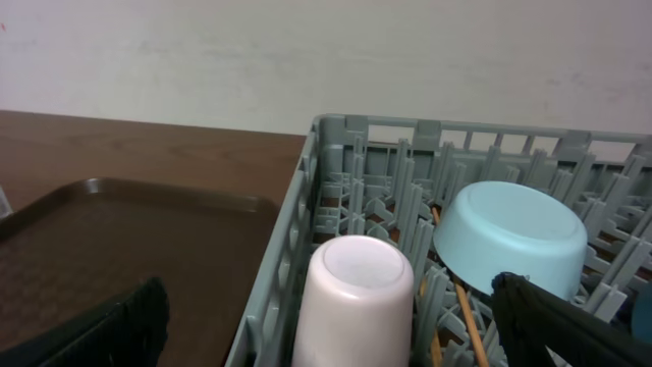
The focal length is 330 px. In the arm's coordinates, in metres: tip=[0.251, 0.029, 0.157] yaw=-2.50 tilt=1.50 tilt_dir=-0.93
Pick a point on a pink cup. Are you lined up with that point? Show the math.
Pink cup: at (350, 296)
Where the gripper would land if lowered vertically: below the image
Offset right in the image ≈ 0.014 m
Offset up in the image ≈ 0.045 m
Image right, in the arm's axes = (cos(yaw), sin(yaw)) = (cos(-2.50), sin(-2.50)) = (-0.801, -0.598)
Image up, in the arm's axes = (-sin(yaw), cos(yaw)) = (0.598, -0.801)
Move = offset right × image right + offset up × image up = 0.014 × (-0.801, -0.598) + 0.045 × (0.598, -0.801) = (0.016, -0.044) m
New position = tip + move = (0.251, 0.029) + (0.016, -0.044) = (0.267, -0.015) m
Distance to move = √(0.016² + (-0.044)²) = 0.047 m
Lined up (within 0.02 m)? 0.047 ≥ 0.02, so no
